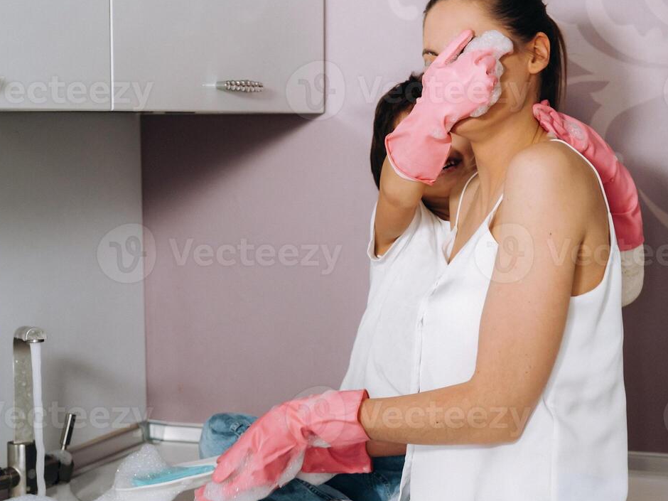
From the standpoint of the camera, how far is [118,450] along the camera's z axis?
176cm

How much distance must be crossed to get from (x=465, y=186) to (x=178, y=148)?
70cm

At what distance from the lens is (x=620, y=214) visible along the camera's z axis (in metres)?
1.27

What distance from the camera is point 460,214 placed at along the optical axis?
1240 mm

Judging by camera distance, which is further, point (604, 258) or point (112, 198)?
point (112, 198)

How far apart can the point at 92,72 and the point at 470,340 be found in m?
0.52

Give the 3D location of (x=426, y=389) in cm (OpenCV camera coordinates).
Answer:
(10, 15, 110)

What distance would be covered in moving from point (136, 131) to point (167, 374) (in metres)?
0.45

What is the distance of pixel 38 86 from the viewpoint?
1.05 metres

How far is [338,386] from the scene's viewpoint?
5.73 ft

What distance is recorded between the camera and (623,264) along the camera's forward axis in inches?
52.4

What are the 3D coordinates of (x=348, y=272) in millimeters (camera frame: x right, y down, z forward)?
(25, 38, 1719)

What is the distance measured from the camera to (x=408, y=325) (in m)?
1.34

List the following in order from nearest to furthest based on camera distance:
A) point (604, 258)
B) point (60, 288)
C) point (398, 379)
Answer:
point (604, 258), point (398, 379), point (60, 288)

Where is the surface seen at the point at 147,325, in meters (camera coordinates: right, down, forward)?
(-0.34, 0.14, 1.85)

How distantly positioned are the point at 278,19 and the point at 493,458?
2.68ft

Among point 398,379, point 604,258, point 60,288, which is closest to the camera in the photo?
point 604,258

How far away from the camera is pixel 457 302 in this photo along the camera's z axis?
3.50 ft

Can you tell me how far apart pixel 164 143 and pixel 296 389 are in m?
0.50

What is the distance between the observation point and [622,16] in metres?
1.54

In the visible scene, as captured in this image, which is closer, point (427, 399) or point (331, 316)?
point (427, 399)

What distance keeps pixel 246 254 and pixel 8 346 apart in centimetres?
45

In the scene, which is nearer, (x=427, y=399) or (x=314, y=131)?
(x=427, y=399)
